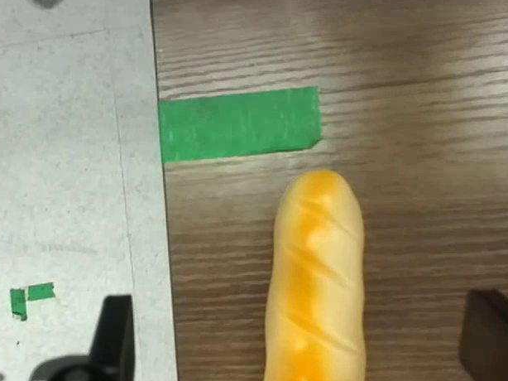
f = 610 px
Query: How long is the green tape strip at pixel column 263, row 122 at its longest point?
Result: Around 6.2 cm.
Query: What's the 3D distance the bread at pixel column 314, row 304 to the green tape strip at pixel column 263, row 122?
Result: Around 7.8 cm.
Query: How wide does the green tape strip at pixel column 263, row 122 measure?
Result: Around 2.4 cm.
